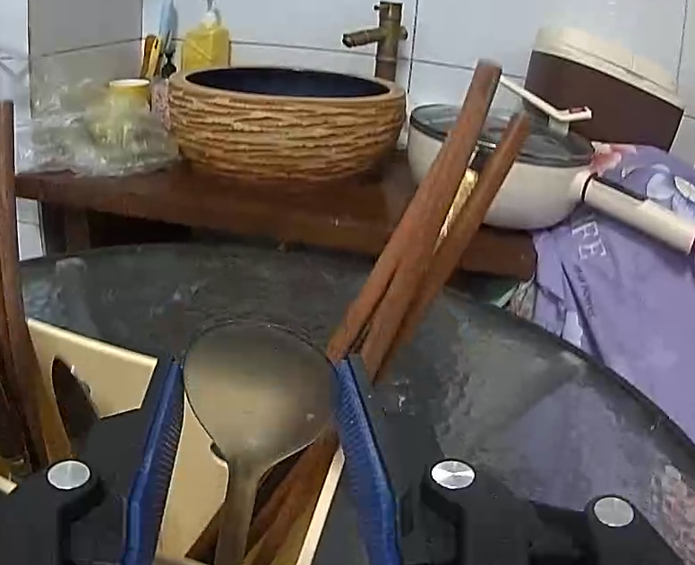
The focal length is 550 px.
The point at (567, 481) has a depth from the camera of thirty-six centimetres.
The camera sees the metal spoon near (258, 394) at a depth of thirteen centimetres.
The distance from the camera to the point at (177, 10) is one hundred four centimetres.
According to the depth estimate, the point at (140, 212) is seventy-five centimetres from the camera.
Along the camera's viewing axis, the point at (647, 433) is forty centimetres out.
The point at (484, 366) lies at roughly forty-eight centimetres from the camera.
